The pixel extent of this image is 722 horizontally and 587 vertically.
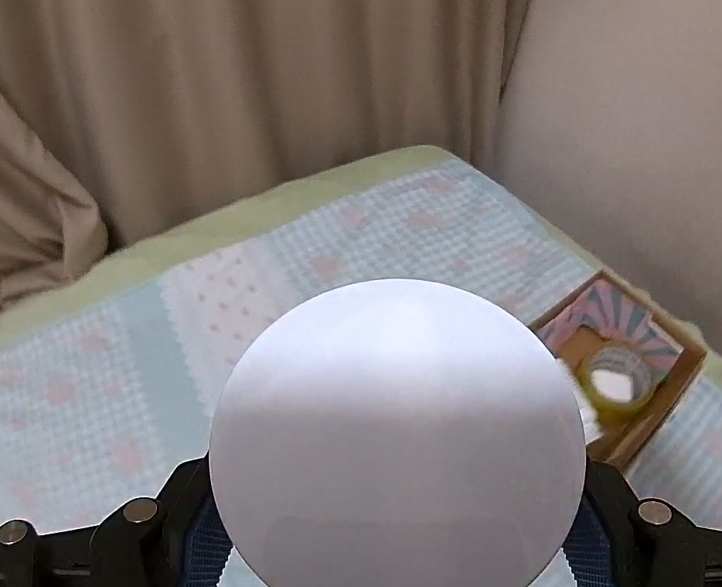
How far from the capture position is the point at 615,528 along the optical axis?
6.9 cm

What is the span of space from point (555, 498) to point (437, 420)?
0.026m

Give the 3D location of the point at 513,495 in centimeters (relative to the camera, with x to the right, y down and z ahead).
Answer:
(2.6, 3.5, 7.4)

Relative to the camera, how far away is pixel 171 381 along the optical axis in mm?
508

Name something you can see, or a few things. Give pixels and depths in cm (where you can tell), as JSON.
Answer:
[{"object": "box", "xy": [678, 395]}, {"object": "white cup", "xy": [397, 465], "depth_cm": 7.6}]

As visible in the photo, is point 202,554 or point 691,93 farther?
point 691,93

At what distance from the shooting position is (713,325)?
2.263ft

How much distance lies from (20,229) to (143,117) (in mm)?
255

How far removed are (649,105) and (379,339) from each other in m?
0.832

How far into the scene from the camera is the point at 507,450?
77 millimetres

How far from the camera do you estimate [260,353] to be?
86 mm

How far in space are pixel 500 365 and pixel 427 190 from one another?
662mm

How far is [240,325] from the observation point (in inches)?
21.99

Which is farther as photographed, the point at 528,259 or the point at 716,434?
the point at 528,259

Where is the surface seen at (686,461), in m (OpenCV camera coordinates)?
(0.338, 0.176, 0.391)

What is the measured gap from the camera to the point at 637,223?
78.3 centimetres

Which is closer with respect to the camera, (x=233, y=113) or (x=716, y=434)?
(x=716, y=434)

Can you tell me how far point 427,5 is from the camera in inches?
28.69
